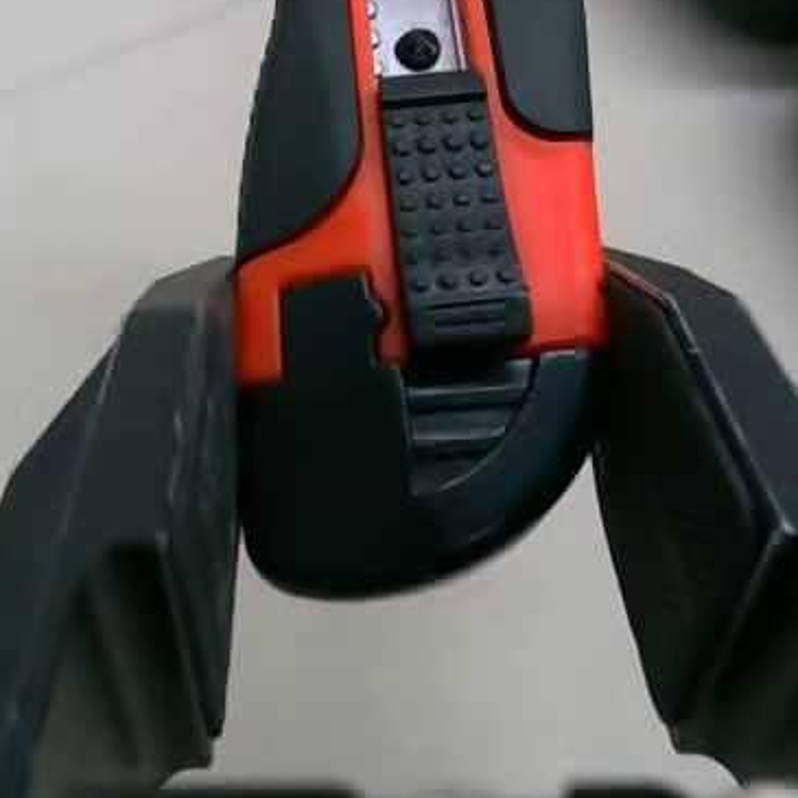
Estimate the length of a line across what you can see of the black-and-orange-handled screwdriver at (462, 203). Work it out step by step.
Real span ≈ 3.5 cm
Opposite edges: (241, 203), (595, 203)
Span in the image = 595 − 241 = 354 px
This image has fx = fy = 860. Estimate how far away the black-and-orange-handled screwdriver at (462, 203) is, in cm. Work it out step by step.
Distance = focal length × real span ÷ span in the image = 860 × 3.5 ÷ 354 = 8.5 cm
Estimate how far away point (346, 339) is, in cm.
8.0
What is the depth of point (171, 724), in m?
0.07
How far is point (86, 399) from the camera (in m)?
0.07
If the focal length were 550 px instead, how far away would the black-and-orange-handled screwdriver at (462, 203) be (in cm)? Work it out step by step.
Distance = focal length × real span ÷ span in the image = 550 × 3.5 ÷ 354 = 5.4 cm
